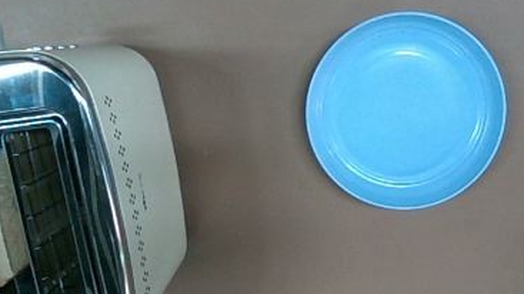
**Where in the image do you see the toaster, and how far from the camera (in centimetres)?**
<37, 206>, 43.5cm

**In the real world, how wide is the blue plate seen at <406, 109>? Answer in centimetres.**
Roughly 20.3cm.

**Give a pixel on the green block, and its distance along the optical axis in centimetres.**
I can't tell, because I don't see any green block.

